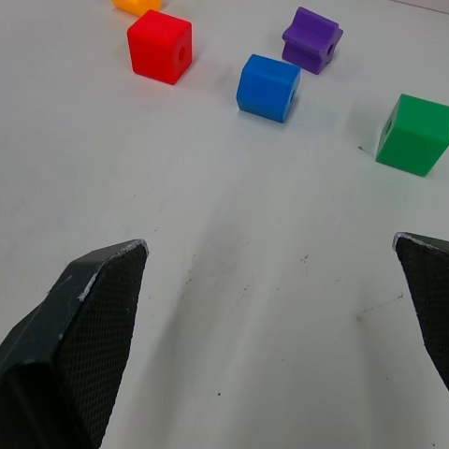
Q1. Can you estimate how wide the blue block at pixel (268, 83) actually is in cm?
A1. 3.1cm

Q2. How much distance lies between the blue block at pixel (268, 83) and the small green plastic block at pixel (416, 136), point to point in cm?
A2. 8.3cm

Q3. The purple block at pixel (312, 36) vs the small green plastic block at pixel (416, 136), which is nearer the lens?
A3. the small green plastic block

